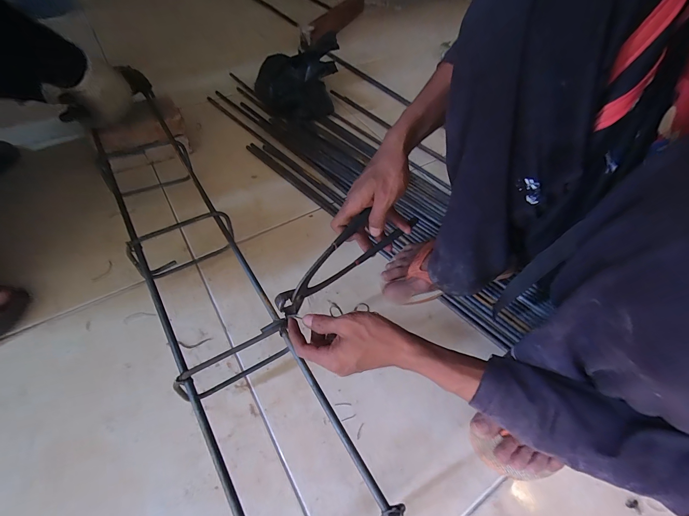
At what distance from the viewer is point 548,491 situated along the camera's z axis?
360 mm

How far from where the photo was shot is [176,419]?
0.39 m

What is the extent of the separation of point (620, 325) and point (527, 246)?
26.8 cm

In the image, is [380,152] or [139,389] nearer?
[380,152]

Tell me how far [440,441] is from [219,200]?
533 mm

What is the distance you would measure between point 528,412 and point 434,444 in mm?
169

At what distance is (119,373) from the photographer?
414mm

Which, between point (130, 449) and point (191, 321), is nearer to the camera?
point (130, 449)

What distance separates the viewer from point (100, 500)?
1.113 feet

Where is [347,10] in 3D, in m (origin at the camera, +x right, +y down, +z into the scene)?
(0.010, -0.905, 1.132)

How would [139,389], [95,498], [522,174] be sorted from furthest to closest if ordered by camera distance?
[139,389] > [95,498] > [522,174]

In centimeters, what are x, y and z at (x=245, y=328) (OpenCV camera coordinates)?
(-14.6, 10.5, 45.9)

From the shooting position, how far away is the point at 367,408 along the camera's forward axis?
40.5 cm

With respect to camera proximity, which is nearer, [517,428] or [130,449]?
[517,428]

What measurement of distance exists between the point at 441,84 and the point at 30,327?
62.6 centimetres

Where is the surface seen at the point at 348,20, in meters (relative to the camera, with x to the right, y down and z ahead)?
(0.016, -0.876, 1.143)

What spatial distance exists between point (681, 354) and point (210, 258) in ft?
1.71

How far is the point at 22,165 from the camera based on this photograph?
59.3 cm

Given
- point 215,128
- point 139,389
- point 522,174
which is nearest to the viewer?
point 522,174

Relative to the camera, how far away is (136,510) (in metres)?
0.34

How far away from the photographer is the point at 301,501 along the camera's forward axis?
1.137 ft

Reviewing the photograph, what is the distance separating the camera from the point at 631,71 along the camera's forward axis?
18.0 centimetres

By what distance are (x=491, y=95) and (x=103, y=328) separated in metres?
0.55
